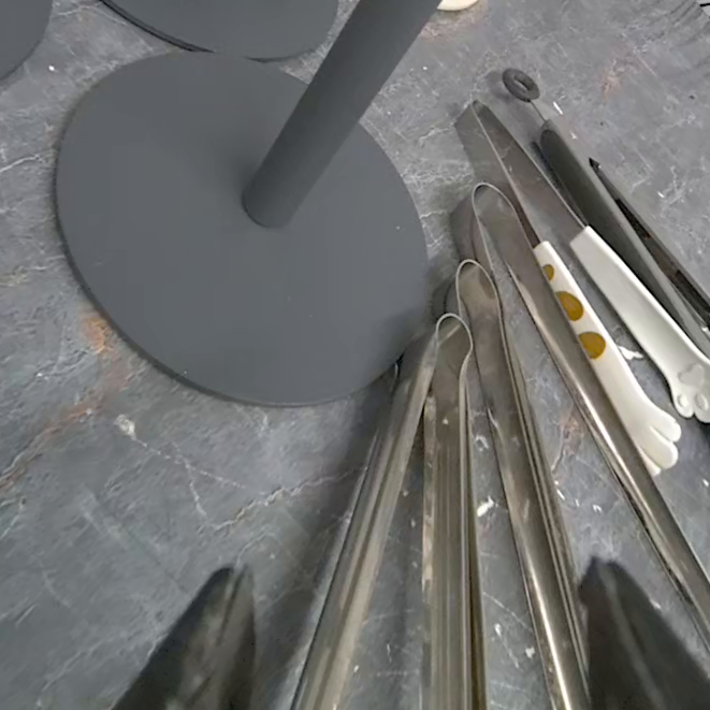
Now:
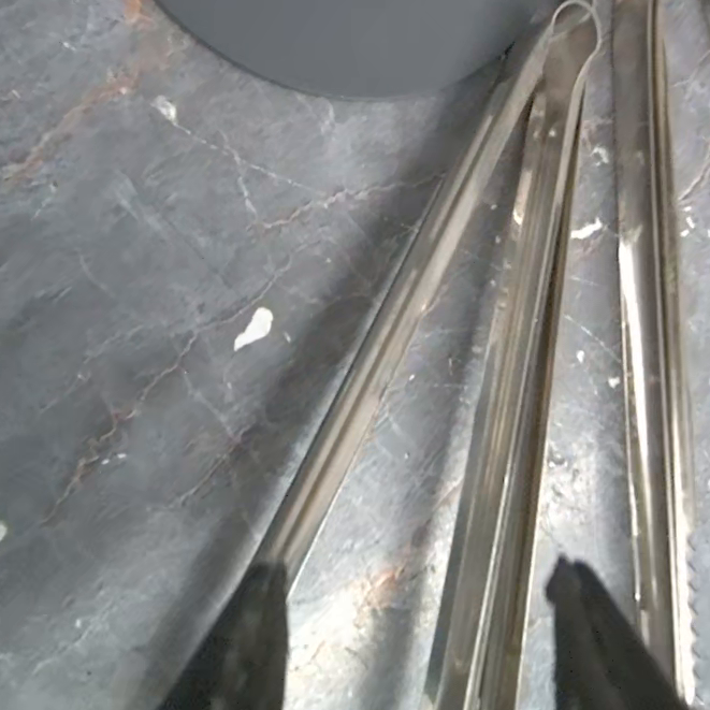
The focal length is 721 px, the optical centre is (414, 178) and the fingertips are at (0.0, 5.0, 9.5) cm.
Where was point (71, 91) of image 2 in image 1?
[42, 415]
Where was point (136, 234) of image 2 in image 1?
[98, 546]
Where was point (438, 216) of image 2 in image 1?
[367, 506]
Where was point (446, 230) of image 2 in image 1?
[375, 518]
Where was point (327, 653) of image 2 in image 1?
out of view
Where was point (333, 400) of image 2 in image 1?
[291, 704]
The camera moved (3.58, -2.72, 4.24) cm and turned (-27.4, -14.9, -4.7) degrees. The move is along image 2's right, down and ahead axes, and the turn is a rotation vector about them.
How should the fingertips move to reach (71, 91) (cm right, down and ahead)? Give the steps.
Same point in image 1: (42, 415)
Lens distortion: small
Corrected for the turn = (42, 415) rotated by (27.4, 14.9, 4.7) degrees = (262, 34)
Shift in x = 262 - 71 = 191 px
Pixels from centre = 262 - 414 = -152 px
Depth = (focal length × move right - pixels from centre × move ahead) / shift = (721 × 3.58 - (-152) × 4.24) / 191 = (2581.18 - (-644.48)) / 191 = 3225.66 / 191 = 16.9 cm
Right of the camera = (x - centre x) × depth / focal length = (71 - 414) × 16.9 / 721 = -8.0 cm
Down from the camera = (y - centre y) × depth / focal length = (91 - 178) × 16.9 / 721 = -2.0 cm
From the fingertips = (right, down, depth) - fingertips = (-8.0, -2.0, 16.9) - (0.0, 5.0, 9.5) = (-8.0, -7.0, 7.4) cm
Between the fingers? no
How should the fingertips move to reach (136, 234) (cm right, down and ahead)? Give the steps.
Same point in image 1: (98, 546)
Lens distortion: small
Corrected for the turn = (98, 546) rotated by (27.4, 14.9, 4.7) degrees = (314, 146)
Shift in x = 314 - 136 = 178 px
Pixels from centre = 314 - 414 = -100 px
Depth = (focal length × move right - pixels from centre × move ahead) / shift = (721 × 3.58 - (-100) × 4.24) / 178 = (2581.18 - (-424)) / 178 = 3005.18 / 178 = 16.9 cm
Right of the camera = (x - centre x) × depth / focal length = (136 - 414) × 16.9 / 721 = -6.5 cm
Down from the camera = (y - centre y) × depth / focal length = (234 - 178) × 16.9 / 721 = 1.3 cm
From the fingertips = (right, down, depth) - fingertips = (-6.5, 1.3, 16.9) - (0.0, 5.0, 9.5) = (-6.5, -3.7, 7.4) cm
Between the fingers? no
